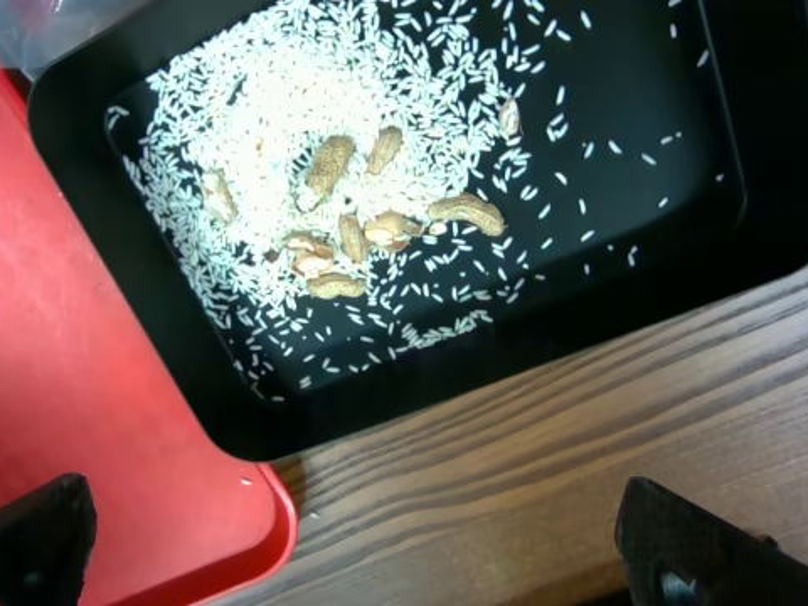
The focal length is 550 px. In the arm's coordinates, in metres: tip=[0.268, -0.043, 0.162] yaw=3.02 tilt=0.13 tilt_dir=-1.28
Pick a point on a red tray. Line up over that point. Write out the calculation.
Red tray: at (14, 393)
Spot straight below the gripper: (376, 268)
Error right in the picture ≈ -0.195 m
Error up in the picture ≈ -0.075 m
Picture right, in the arm's axes = (cos(yaw), sin(yaw)) = (cos(3.02), sin(3.02)) = (-0.993, 0.121)
Picture up, in the arm's axes = (-sin(yaw), cos(yaw)) = (-0.121, -0.993)
Move = error right × picture right + error up × picture up = -0.195 × (-0.993, 0.121) + (-0.075) × (-0.121, -0.993) = (0.203, 0.051) m
Goal = tip + move = (0.268, -0.043) + (0.203, 0.051) = (0.471, 0.008) m
Distance to move = √(0.203² + 0.051²) = 0.209 m
Lined up before moving (within 0.02 m)? 0.209 ≥ 0.02, so no
